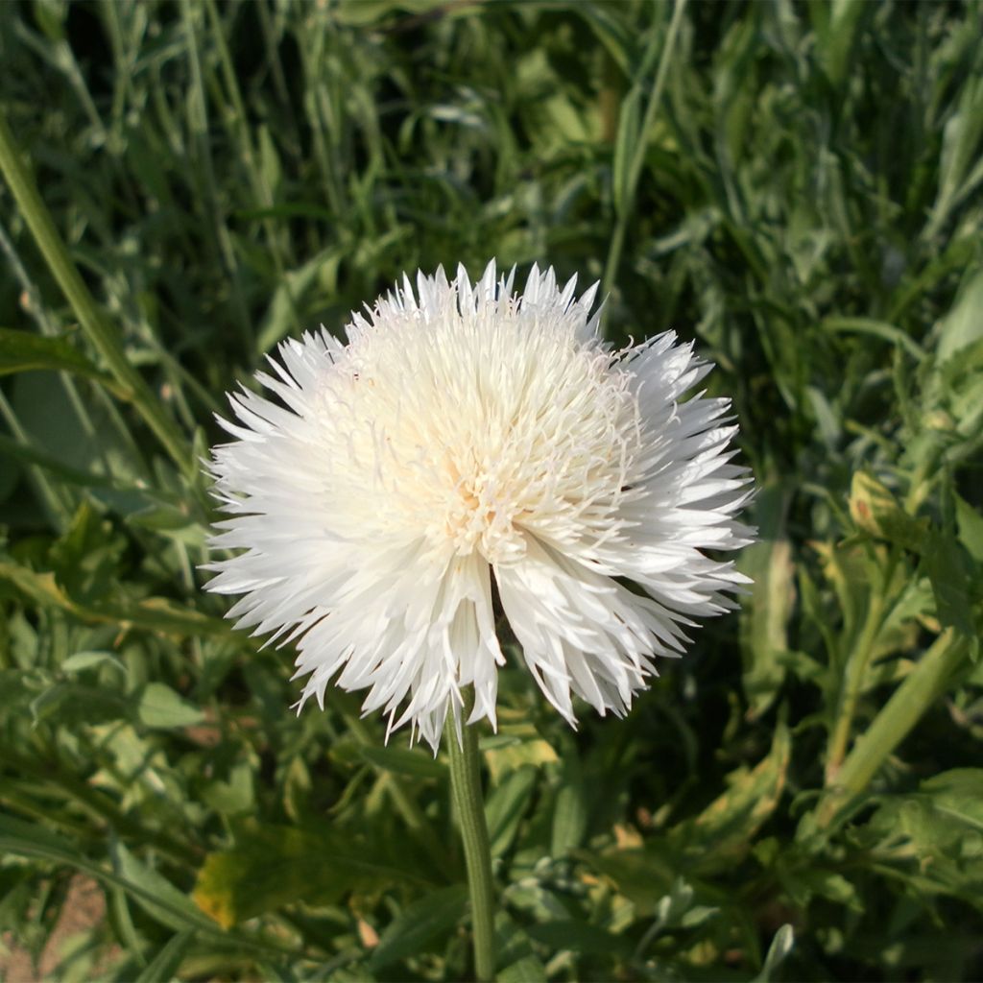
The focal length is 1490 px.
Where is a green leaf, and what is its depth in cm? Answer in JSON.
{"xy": [291, 870], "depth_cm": 20.8}
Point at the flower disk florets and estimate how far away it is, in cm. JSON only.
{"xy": [476, 500], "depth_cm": 17.4}
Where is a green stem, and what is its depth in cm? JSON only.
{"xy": [896, 721], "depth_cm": 20.9}
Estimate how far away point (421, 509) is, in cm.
17.1
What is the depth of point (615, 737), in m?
0.248
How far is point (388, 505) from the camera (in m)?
0.172
